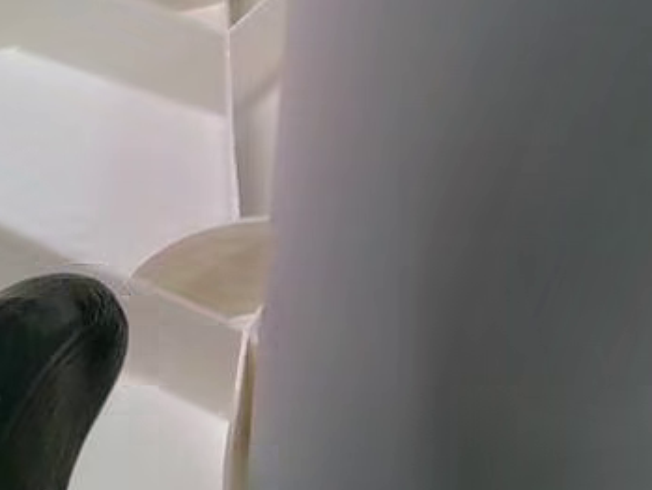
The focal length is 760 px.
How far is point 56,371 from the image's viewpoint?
0.073 meters

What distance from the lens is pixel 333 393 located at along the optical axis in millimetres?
59

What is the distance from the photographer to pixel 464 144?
0.049 m

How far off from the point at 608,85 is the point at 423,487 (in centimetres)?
3.3

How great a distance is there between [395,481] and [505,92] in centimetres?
3.1

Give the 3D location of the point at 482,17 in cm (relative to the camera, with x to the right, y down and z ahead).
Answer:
(0.9, -1.3, 4.5)

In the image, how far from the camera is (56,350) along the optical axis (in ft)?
0.242

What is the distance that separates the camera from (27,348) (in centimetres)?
7.0

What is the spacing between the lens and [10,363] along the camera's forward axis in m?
0.067

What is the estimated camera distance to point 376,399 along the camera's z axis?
0.188 ft

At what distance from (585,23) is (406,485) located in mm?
36

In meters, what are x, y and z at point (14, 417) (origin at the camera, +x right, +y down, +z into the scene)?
(-0.028, 0.015, 0.065)

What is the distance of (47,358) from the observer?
7.2 centimetres

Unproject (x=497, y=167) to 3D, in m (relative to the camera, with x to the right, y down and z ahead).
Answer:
(0.011, -0.005, 0.049)

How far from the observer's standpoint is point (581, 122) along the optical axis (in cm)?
4.7
